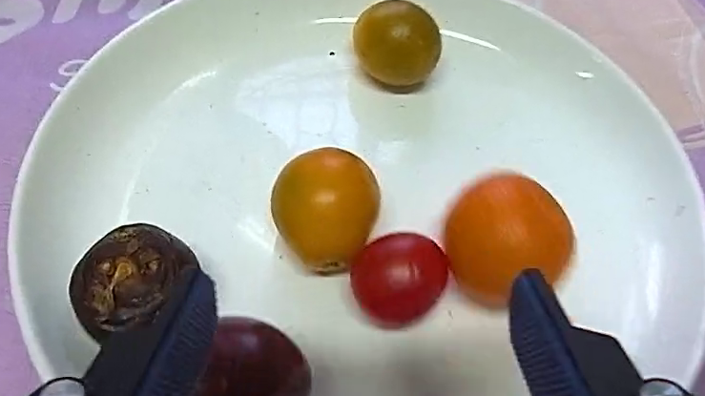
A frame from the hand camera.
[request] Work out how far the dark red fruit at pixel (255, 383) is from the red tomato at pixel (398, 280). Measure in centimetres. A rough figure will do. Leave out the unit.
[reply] 6
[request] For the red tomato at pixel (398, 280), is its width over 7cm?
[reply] No.
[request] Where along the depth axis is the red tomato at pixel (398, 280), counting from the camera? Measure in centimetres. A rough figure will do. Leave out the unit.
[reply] 18
